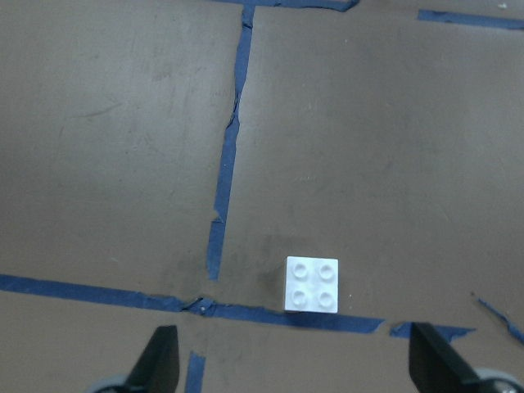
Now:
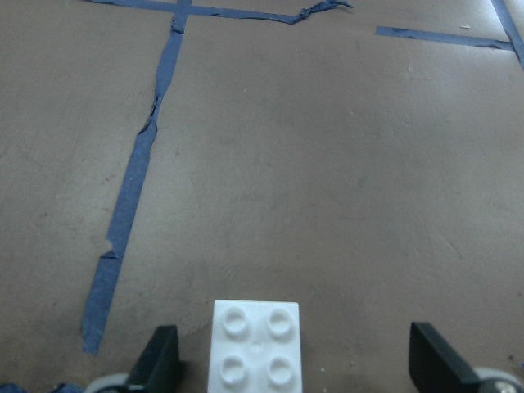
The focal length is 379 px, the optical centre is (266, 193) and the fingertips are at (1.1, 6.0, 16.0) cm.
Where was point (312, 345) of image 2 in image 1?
[344, 281]
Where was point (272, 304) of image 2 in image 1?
[322, 260]
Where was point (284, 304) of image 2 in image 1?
[329, 261]
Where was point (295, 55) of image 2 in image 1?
[344, 46]
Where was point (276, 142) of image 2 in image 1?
[326, 133]
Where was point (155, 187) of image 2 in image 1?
[241, 172]
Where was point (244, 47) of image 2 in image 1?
[303, 40]
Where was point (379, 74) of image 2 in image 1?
[414, 64]
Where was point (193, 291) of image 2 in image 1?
[271, 246]
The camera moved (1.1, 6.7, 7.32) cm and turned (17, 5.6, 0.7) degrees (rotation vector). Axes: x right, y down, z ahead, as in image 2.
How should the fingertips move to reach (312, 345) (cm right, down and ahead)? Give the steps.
In image 1: (344, 281)
Lens distortion: small
With the camera's turn undone = (344, 281) rotated by (-17, -5.6, -0.7) degrees = (315, 409)
Shift in y = 409 - 345 = 64 px
Pixels from centre = 409 - 193 = 216 px
Depth = (focal length * move down - pixels from centre * move ahead) / shift = (379 * 6.7 - 216 * 7.32) / 64 = (2539.3 - 1581.12) / 64 = 958.18 / 64 = 15.0 cm
Right of the camera = (x - centre x) * depth / focal length = (312 - 266) * 15.0 / 379 = 1.8 cm
Down from the camera = (y - centre y) * depth / focal length = (345 - 193) * 15.0 / 379 = 6.0 cm
From the fingertips = (right, down, depth) - fingertips = (1.8, 6.0, 15.0) - (1.1, 6.0, 16.0) = (0.7, 0.0, -1.0) cm
If I closed now, would that point be between the fingertips? yes
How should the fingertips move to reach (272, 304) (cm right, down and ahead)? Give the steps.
In image 1: (322, 260)
Lens distortion: small
With the camera's turn undone = (322, 260) rotated by (-17, -5.6, -0.7) degrees = (290, 384)
Shift in y = 384 - 304 = 80 px
Pixels from centre = 384 - 193 = 191 px
Depth = (focal length * move down - pixels from centre * move ahead) / shift = (379 * 6.7 - 191 * 7.32) / 80 = (2539.3 - 1398.12) / 80 = 1141.18 / 80 = 14.3 cm
Right of the camera = (x - centre x) * depth / focal length = (272 - 266) * 14.3 / 379 = 0.2 cm
Down from the camera = (y - centre y) * depth / focal length = (304 - 193) * 14.3 / 379 = 4.2 cm
From the fingertips = (right, down, depth) - fingertips = (0.2, 4.2, 14.3) - (1.1, 6.0, 16.0) = (-0.9, -1.8, -1.7) cm
If I closed now, would that point be between the fingertips? no
